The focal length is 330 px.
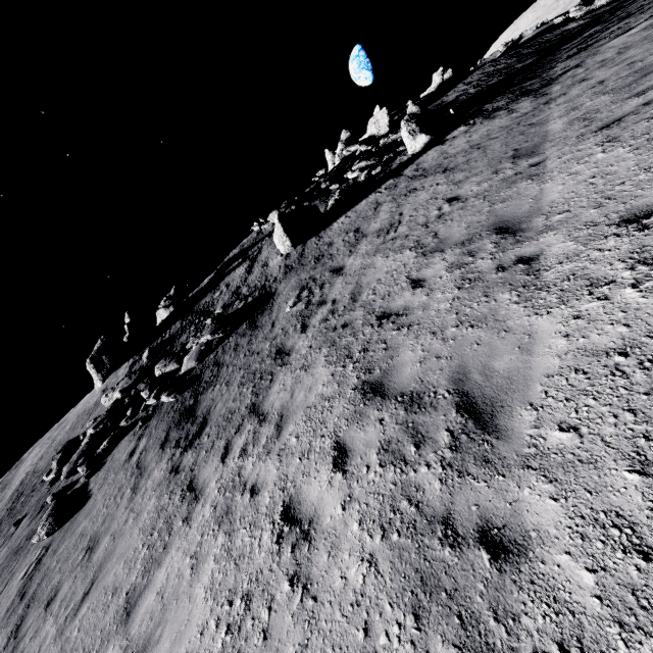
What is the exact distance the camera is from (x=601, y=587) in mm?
1966

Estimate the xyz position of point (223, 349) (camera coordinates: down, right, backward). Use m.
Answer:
(0.95, -4.25, -13.54)

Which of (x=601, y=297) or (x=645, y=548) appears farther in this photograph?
(x=601, y=297)

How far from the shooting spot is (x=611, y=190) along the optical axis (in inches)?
189

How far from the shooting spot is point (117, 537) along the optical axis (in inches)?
319

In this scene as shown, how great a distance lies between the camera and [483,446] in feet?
10.6

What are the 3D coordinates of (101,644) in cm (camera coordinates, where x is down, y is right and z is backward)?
(544, -385, -559)

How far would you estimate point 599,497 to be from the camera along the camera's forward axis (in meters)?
2.28

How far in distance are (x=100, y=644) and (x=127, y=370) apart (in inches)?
655

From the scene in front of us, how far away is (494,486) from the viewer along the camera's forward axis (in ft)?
9.47

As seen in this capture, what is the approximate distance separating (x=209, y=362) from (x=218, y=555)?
9183 mm

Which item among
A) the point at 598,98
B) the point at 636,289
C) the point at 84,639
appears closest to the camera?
the point at 636,289

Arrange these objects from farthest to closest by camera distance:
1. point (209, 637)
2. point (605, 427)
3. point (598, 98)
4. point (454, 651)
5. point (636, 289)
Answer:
point (598, 98)
point (209, 637)
point (636, 289)
point (605, 427)
point (454, 651)

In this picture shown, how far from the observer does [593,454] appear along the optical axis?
98.3 inches

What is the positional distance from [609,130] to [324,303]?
7560 millimetres

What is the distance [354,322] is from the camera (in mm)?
7805

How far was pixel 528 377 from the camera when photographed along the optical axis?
3488mm

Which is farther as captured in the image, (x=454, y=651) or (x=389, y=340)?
(x=389, y=340)

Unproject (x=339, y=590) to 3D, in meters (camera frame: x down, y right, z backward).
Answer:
(2.55, 0.12, -3.16)

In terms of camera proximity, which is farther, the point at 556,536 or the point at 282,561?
the point at 282,561

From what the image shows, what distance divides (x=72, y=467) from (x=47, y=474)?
269 cm

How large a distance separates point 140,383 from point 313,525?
15630mm

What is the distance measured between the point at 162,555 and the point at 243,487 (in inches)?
88.5
